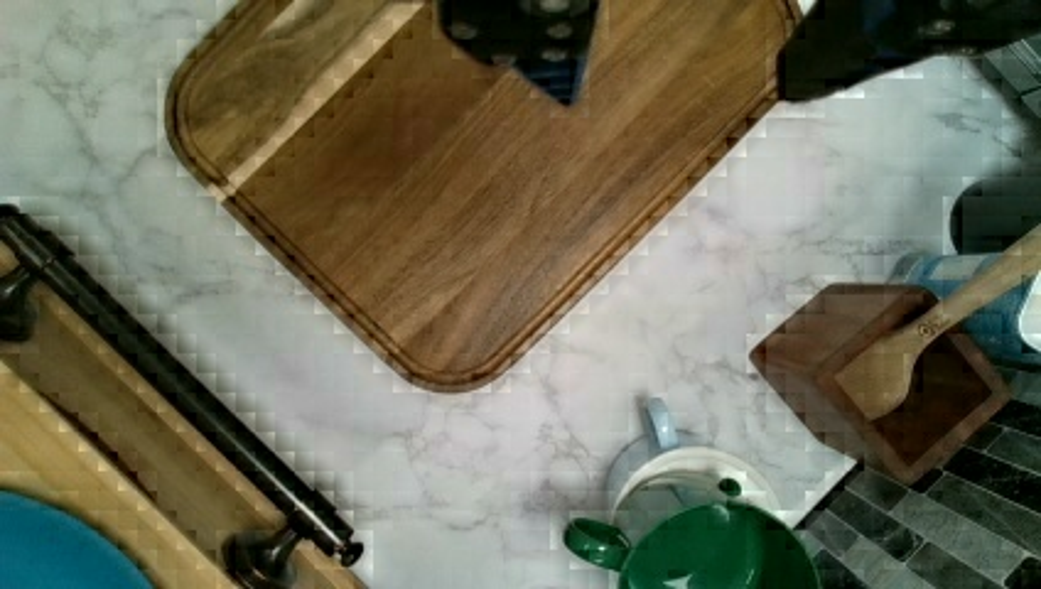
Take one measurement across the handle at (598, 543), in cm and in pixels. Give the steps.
Actual span ≈ 3.6 cm
Edge pixels: (564, 532), (627, 553)
Apparent span = √((627 − 564)² + (553 − 532)²) = 66 px
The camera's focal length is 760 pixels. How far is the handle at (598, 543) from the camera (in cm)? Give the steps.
Distance = focal length × actual span / apparent span = 760 × 3.6 / 66 = 41.5 cm
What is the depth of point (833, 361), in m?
0.457
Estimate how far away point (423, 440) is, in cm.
54.9
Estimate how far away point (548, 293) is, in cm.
53.7
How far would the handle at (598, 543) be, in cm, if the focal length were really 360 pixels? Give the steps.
Distance = focal length × actual span / apparent span = 360 × 3.6 / 66 = 19.6 cm
